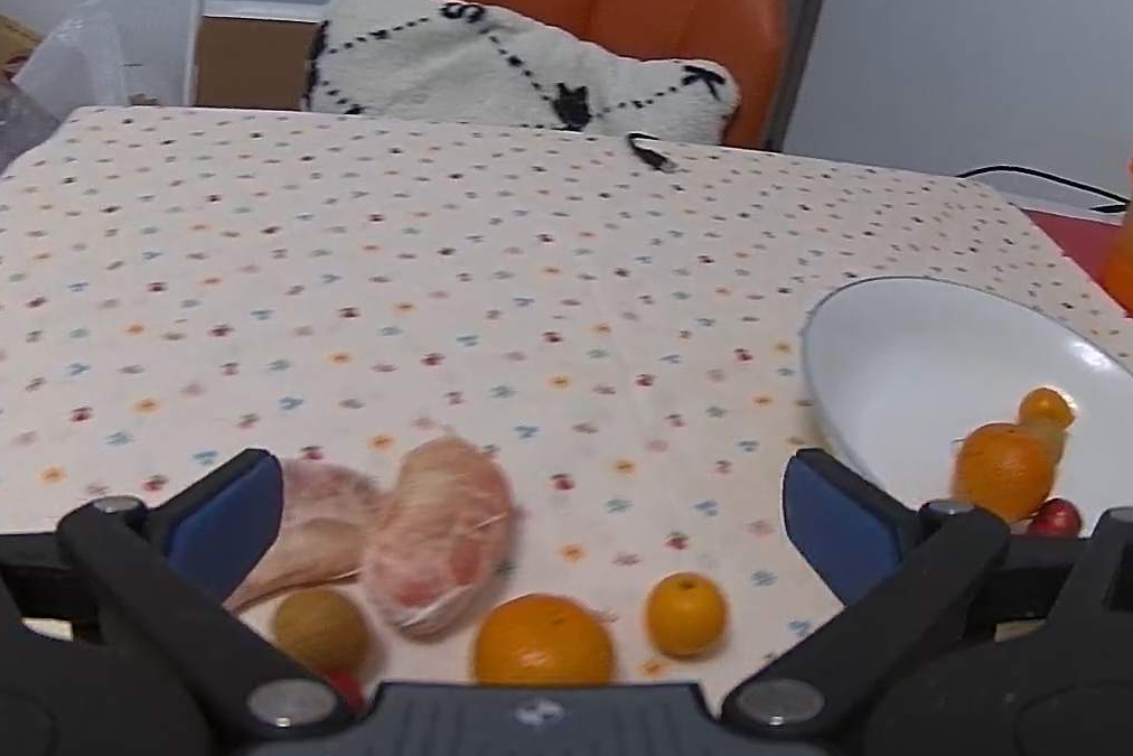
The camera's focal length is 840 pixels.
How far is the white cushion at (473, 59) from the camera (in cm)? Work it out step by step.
True span ≈ 46.9 cm
Endpoints: (317, 45), (738, 85)
Apparent span = sqrt((738 - 317)^2 + (85 - 45)^2) = 423 px
Distance = focal length * true span / apparent span = 840 * 46.9 / 423 = 93.1 cm
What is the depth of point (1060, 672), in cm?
5.5
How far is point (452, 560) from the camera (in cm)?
22.7
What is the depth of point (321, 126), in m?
0.524
